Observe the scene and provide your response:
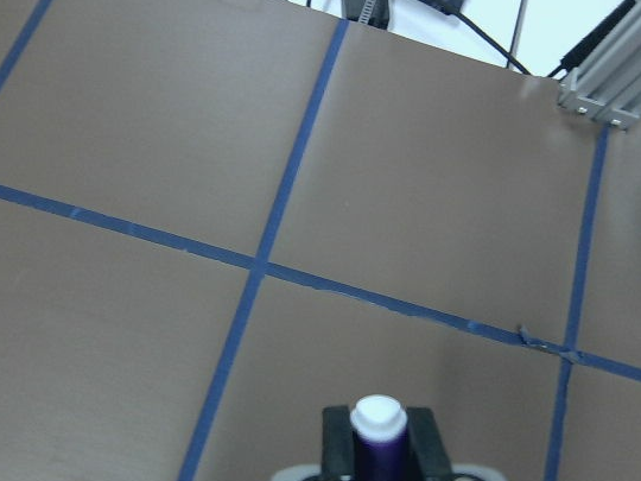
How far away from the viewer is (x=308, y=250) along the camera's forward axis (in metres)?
0.419

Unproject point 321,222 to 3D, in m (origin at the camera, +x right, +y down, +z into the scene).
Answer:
(0.001, -0.014, 0.427)

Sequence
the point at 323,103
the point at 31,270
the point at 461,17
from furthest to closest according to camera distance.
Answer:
the point at 461,17, the point at 323,103, the point at 31,270

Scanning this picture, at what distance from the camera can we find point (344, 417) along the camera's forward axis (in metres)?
0.143

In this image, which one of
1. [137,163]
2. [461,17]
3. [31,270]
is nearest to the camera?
[31,270]

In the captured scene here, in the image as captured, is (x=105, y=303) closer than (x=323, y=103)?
Yes

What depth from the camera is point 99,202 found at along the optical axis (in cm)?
41.4

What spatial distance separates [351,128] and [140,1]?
8.29 inches

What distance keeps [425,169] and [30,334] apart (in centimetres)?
31.8

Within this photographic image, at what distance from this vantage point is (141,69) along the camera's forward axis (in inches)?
17.81

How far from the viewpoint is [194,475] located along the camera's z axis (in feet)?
1.189

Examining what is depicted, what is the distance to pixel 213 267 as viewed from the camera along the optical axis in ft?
1.337

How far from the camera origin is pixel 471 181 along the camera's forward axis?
0.453 meters

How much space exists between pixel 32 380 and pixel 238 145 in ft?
0.729

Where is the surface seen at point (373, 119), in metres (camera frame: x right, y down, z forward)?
(0.044, -0.101, 0.461)

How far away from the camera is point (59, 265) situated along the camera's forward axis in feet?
1.300

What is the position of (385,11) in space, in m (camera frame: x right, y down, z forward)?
(0.065, -0.231, 0.555)

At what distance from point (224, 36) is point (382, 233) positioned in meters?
0.216

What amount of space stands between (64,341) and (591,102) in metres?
0.451

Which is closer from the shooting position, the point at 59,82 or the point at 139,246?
the point at 139,246

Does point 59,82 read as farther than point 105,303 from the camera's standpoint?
Yes

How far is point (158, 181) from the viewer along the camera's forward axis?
42.4 centimetres

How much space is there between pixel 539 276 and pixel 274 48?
290 mm
